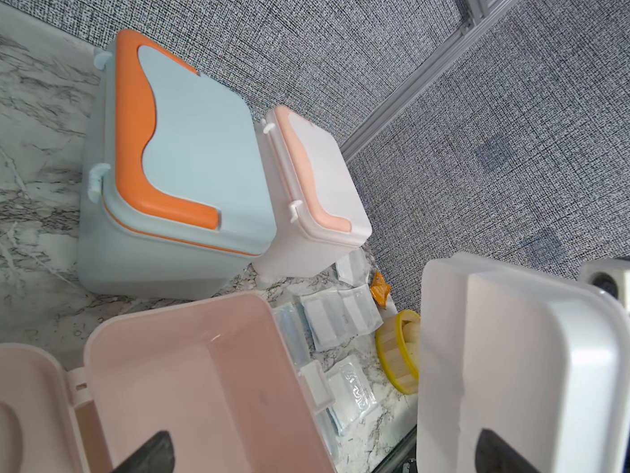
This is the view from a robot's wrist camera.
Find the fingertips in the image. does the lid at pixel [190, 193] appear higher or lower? Higher
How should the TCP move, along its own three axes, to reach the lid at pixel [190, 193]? Left 10.8 cm, up 3.0 cm, forward 19.5 cm
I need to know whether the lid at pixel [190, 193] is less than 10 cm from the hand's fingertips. No
